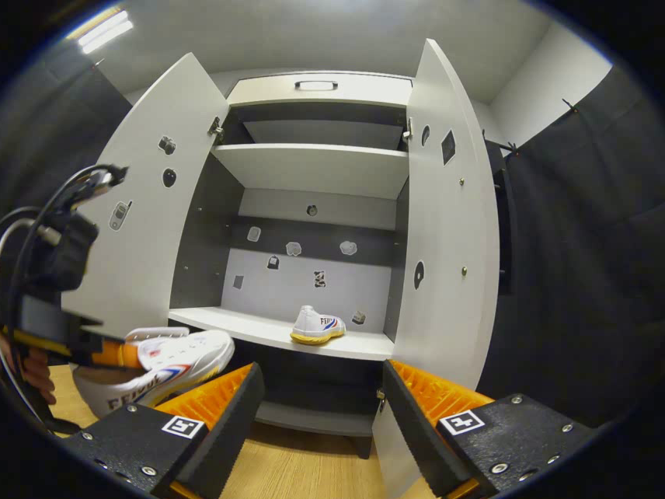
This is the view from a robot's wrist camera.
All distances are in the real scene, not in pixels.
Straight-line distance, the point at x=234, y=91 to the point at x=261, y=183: 35.5 centimeters.
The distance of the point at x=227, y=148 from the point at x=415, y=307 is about 57.4 centimeters.
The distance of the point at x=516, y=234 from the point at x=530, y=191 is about 26.3 centimeters.
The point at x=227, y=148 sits 53.6 centimeters from the camera.
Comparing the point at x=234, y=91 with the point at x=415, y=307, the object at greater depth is the point at x=234, y=91.
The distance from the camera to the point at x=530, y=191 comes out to 88.5 centimeters.
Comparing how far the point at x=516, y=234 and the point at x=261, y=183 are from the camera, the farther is the point at x=516, y=234.
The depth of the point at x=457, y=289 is 21.4 centimeters.
